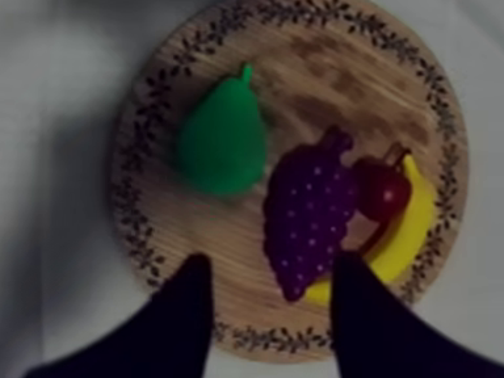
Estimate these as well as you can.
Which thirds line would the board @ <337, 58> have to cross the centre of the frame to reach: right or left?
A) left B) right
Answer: A)
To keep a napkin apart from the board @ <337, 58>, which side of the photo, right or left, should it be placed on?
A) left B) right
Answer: A)
